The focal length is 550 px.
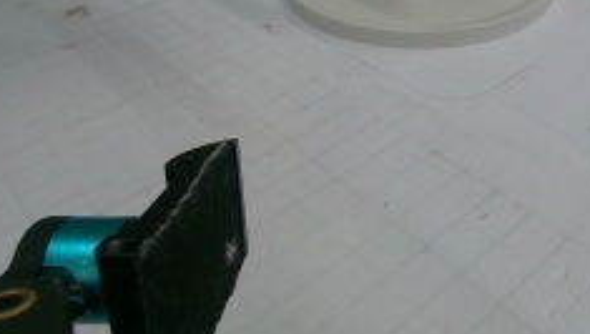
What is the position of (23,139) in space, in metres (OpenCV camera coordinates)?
(-0.145, -0.015, 0.319)

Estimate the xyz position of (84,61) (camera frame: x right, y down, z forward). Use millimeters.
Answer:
(-136, -70, 379)

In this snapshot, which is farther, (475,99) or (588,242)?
(475,99)

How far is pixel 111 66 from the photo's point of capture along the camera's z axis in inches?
14.62

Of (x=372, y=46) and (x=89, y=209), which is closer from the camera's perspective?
(x=89, y=209)

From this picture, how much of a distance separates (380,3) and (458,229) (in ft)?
0.671

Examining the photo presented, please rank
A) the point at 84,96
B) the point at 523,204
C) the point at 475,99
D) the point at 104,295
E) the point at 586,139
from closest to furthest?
1. the point at 104,295
2. the point at 523,204
3. the point at 586,139
4. the point at 475,99
5. the point at 84,96

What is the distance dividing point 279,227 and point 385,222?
0.152ft

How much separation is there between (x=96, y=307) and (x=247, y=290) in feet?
0.480

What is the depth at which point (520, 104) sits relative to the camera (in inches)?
11.35

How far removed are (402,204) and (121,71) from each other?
0.700ft

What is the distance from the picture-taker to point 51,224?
87mm

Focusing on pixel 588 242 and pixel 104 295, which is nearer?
pixel 104 295

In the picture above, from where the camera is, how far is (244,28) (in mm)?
391

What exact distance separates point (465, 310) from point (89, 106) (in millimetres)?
246

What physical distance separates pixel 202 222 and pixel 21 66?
34.8 cm

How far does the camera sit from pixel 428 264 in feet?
0.712

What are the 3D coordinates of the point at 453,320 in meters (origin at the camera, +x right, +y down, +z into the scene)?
(0.059, 0.057, 0.197)

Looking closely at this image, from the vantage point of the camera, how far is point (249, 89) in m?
0.332

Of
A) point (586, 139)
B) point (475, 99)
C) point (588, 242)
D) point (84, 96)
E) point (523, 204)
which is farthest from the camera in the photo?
point (84, 96)

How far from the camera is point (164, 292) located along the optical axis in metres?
0.074

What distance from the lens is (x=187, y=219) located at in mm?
81

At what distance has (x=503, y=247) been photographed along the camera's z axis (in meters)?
0.218
